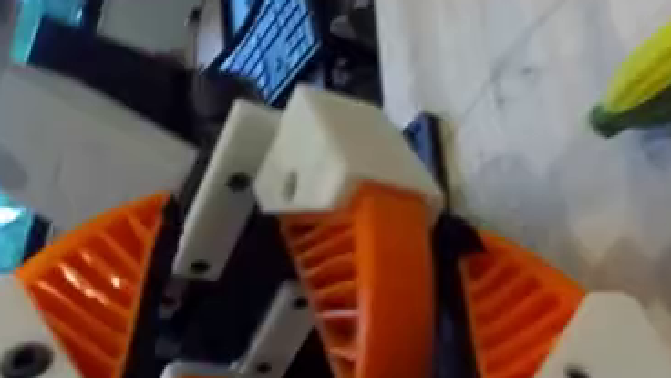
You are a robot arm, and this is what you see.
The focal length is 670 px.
1. Depth to the spot at <609, 15>, please. Reply in plain English.
From the viewpoint of this photo, the spot at <609, 15> is 13.5 in away.
2. So how far away from us is the spot at <48, 163> in this picture? Reply in plain English.
The spot at <48, 163> is at a depth of 10.0 in.
3. Need the camera-distance difference: the spot at <527, 106> minus the spot at <44, 147>. Reply in plain English.
Relative to the spot at <44, 147>, the spot at <527, 106> is further back by 5.4 in.
4. how far is it the spot at <0, 141> to the spot at <48, 163>
Reply in plain English.
Measured in 3D, the distance from the spot at <0, 141> to the spot at <48, 163> is 0.8 in.
5. At what distance from the camera does the spot at <571, 105> appear? Reply in plain English.
In camera coordinates, the spot at <571, 105> has a depth of 14.0 in.
